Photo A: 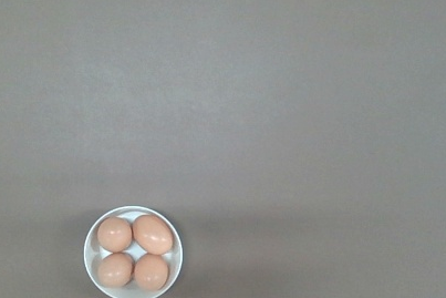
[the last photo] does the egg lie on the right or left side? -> left
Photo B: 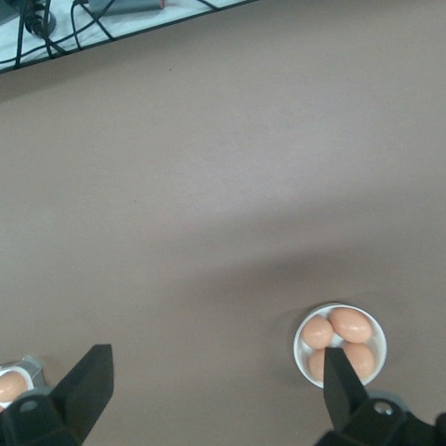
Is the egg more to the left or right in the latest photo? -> right
